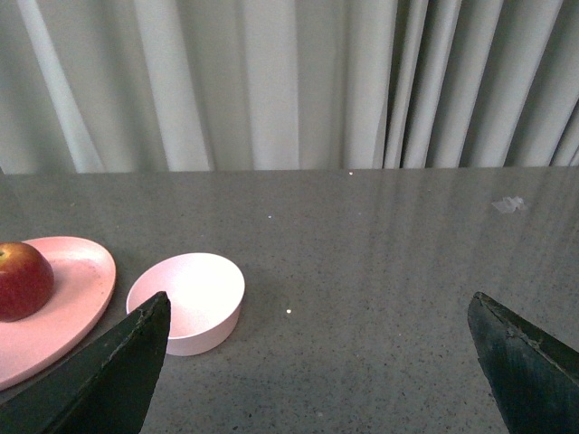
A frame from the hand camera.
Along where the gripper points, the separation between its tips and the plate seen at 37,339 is 183 mm.
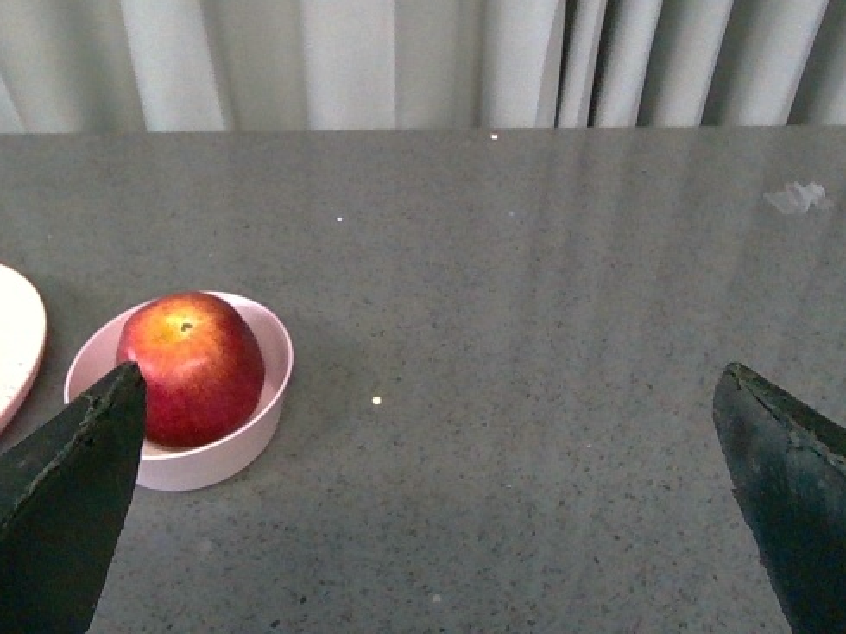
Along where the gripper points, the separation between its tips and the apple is 193 mm.
